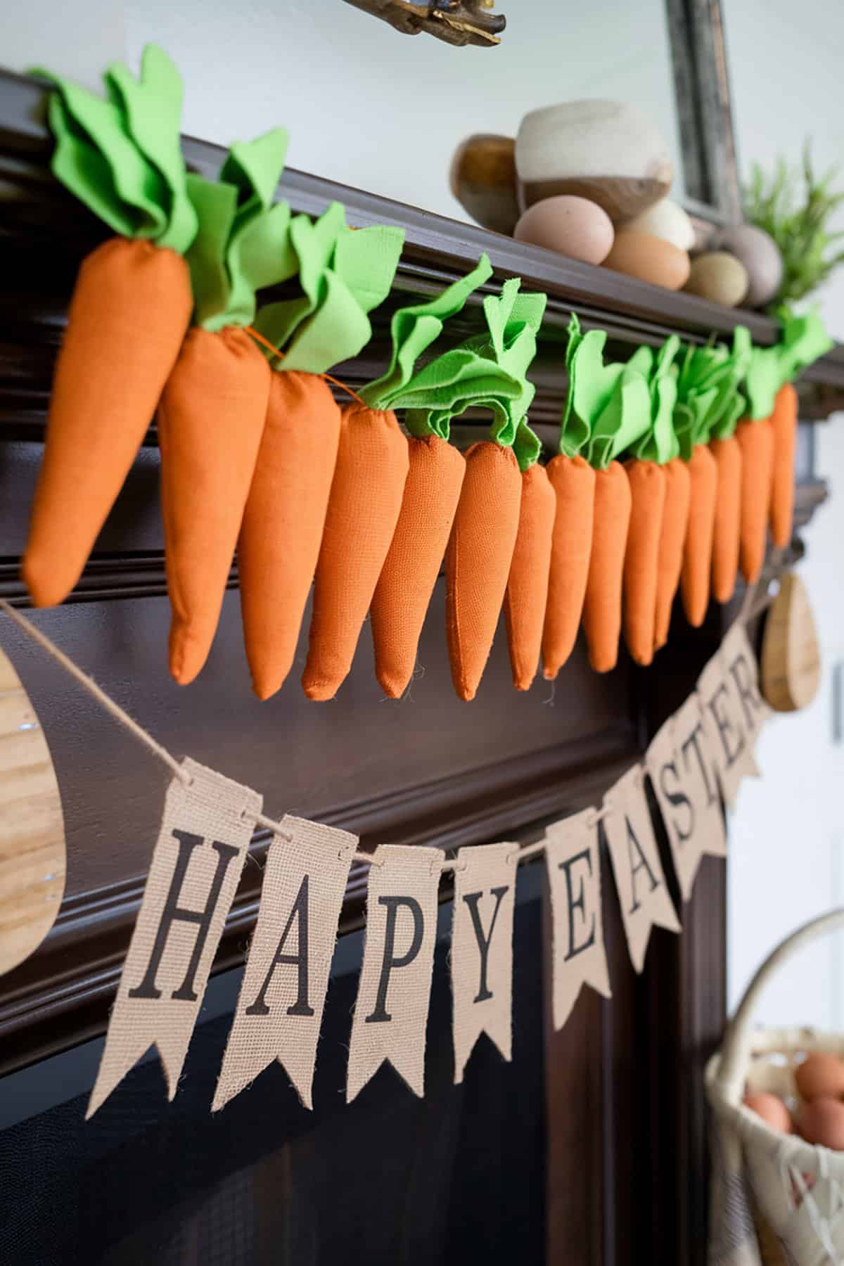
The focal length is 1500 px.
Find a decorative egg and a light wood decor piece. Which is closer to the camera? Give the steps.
Decorative egg: pixel (568, 228), depth ≈ 91.9 cm
Light wood decor piece: pixel (790, 650), depth ≈ 128.0 cm
Depths: 91.9 < 128.0
Answer: decorative egg
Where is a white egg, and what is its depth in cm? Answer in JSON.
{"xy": [666, 224], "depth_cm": 102.5}
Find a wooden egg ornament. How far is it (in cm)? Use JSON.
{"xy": [592, 156], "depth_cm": 94.3}
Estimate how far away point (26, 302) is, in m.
0.687
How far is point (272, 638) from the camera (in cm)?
71.6
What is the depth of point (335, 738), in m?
0.956
